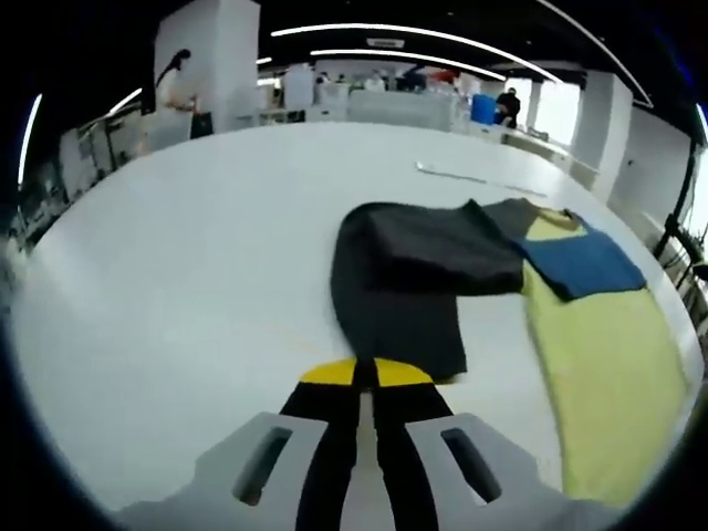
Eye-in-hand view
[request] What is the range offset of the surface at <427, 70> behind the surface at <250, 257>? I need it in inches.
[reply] Estimated 154.4 inches.
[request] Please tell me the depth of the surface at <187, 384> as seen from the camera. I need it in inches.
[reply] Looks like 4.5 inches.
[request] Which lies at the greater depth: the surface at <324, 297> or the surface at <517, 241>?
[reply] The surface at <517, 241> lies farther out.
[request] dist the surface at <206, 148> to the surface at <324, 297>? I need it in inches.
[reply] I get 32.3 inches.
